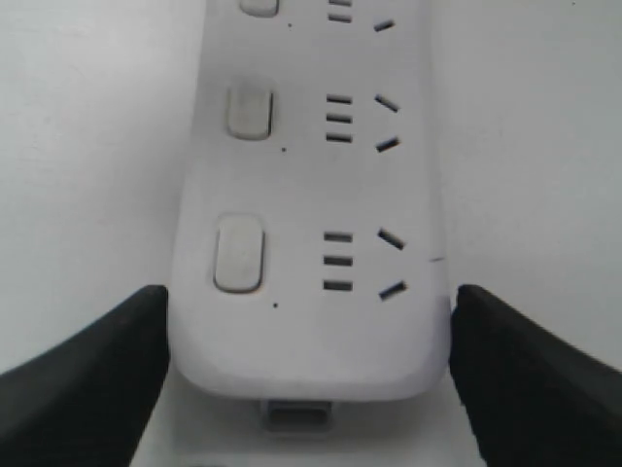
Q: Edge to edge, how wide is the partly covered switch @ (249,111)? Give it in cm. Answer in JSON.
A: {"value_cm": 1.2}
